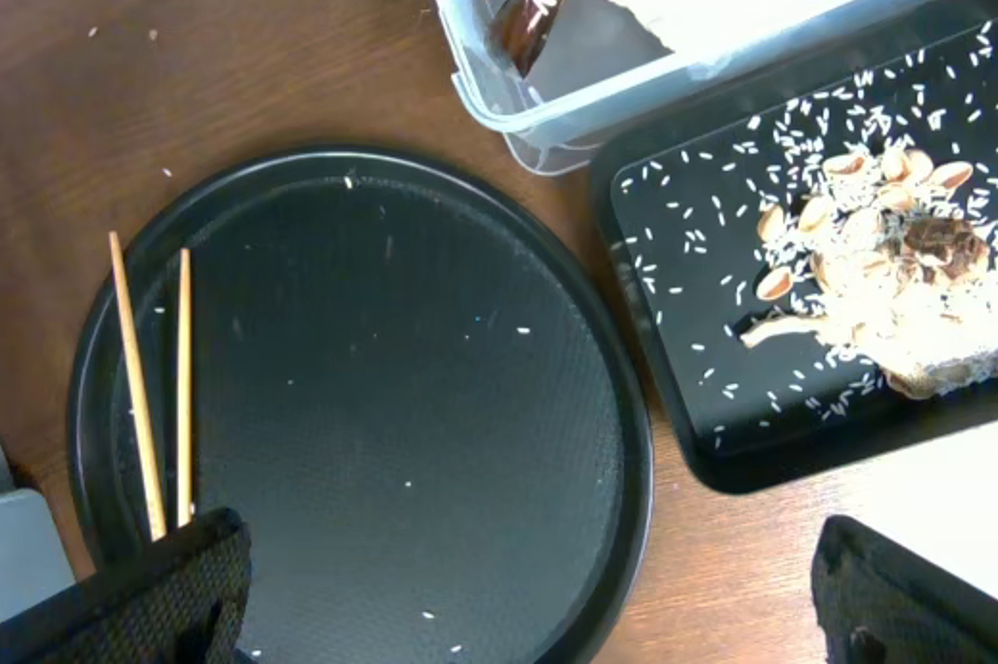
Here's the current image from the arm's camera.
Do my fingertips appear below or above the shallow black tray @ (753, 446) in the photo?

Below.

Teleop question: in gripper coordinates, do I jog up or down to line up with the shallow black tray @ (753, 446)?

Down.

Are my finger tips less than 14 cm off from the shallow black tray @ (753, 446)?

No.

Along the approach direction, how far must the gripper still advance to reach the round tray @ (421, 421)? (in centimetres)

23.7 cm.

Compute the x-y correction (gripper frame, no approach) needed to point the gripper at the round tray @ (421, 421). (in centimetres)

Left: 6.5 cm, down: 13.7 cm.

